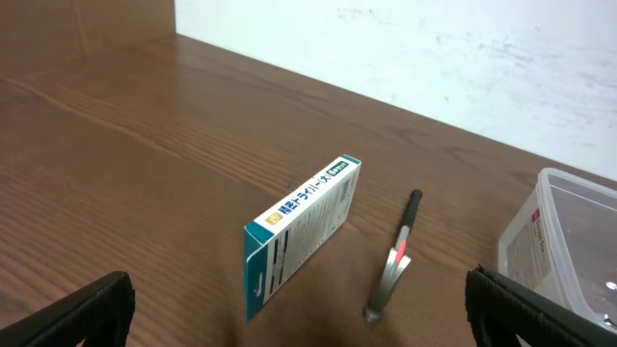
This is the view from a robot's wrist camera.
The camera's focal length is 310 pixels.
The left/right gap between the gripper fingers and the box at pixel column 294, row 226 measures 11 mm left.
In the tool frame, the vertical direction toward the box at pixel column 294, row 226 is down.
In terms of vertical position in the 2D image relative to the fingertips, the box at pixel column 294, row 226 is further up.
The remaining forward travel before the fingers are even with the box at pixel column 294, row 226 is 117 mm.
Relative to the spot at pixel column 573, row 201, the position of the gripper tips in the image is lower.
